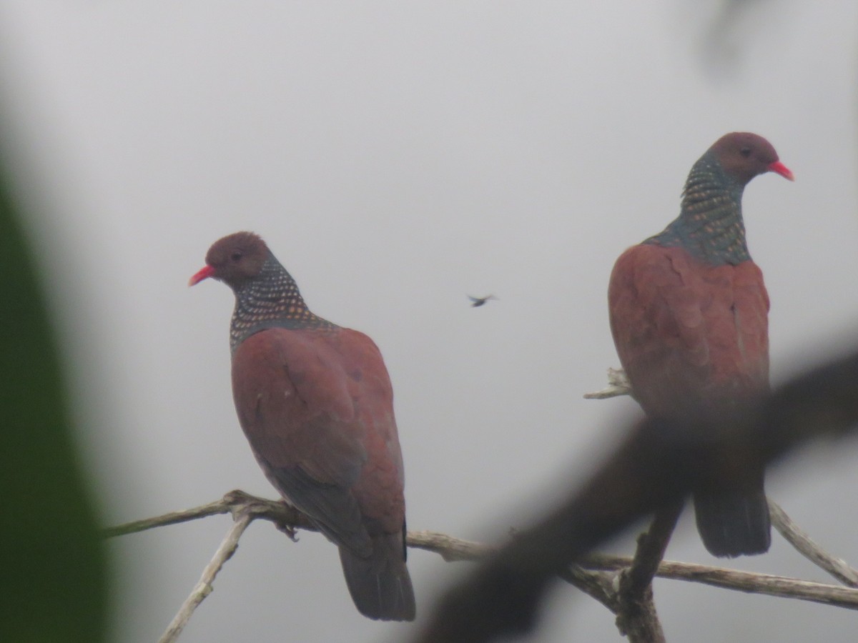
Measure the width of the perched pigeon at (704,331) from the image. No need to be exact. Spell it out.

One hundred sixteen millimetres.

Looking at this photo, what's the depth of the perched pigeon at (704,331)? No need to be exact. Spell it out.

One thousand seventy-five millimetres.

